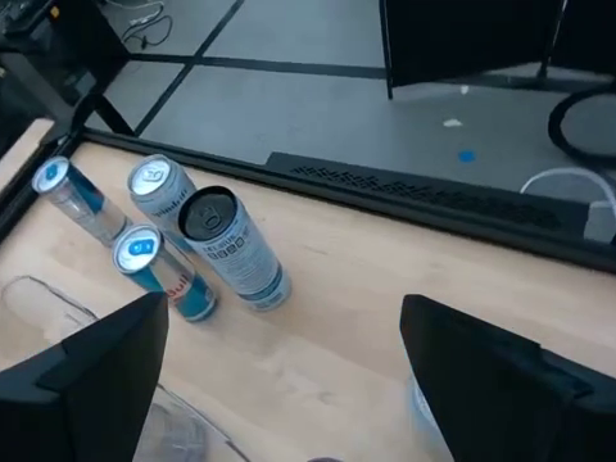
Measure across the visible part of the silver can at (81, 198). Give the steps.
Physical span ≈ 5.1 cm
Endpoints: (68, 216), (93, 184)
Span in the image = √((93 - 68)² + (216 - 184)²) = 41 px
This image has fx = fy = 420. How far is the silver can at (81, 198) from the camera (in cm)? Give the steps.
Distance = focal length · physical span / span in the image = 420 · 5.1 / 41 = 52.2 cm
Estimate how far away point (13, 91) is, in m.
2.33
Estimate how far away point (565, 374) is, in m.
0.06
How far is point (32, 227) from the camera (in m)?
0.69
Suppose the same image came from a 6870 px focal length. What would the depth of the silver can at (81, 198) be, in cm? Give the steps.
Distance = focal length · physical span / span in the image = 6870 · 5.1 / 41 = 854.6 cm
